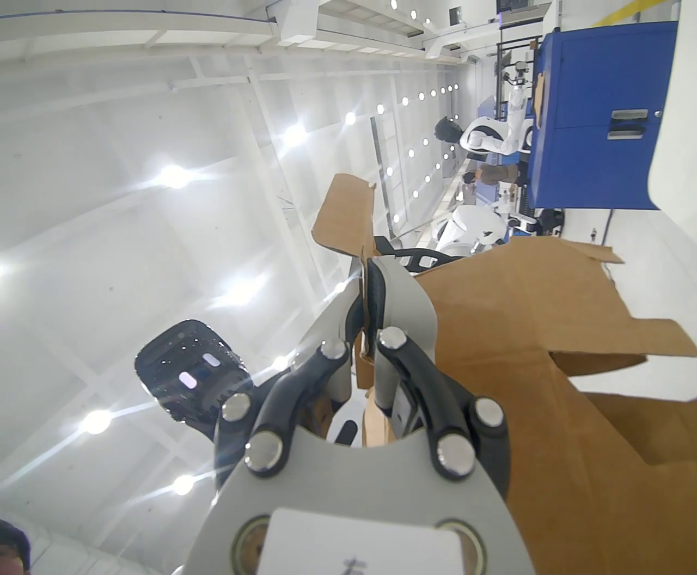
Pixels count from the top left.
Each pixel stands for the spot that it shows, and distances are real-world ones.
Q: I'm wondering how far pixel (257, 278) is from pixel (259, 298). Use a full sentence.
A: The actual distance between pixel (259, 298) and pixel (257, 278) is close to 0.33 m.
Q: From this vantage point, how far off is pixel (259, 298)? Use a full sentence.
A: Pixel (259, 298) has a depth from the camera of 4.18 m.
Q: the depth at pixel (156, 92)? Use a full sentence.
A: Judging by eye, pixel (156, 92) is 3.14 m from the camera.
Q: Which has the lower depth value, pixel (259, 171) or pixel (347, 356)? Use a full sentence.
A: In the depth comparison of pixel (259, 171) and pixel (347, 356), the closer one is pixel (347, 356).
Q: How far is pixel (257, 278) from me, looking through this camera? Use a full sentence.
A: The camera depth at pixel (257, 278) is 4.16 m.
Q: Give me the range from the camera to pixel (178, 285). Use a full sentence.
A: Measured from the camera, pixel (178, 285) is 3.39 m away.
